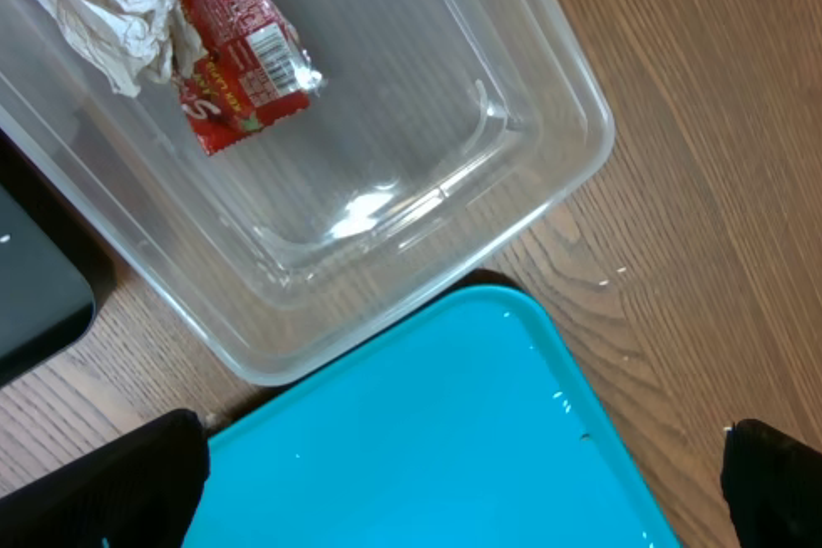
<question>For the red wrapper, what's the left/right correction for the gripper?</question>
<answer>left: 103 mm</answer>
<question>Does the TCP fall short of the red wrapper after 320 mm along its heading? Answer yes or no.</question>
<answer>no</answer>
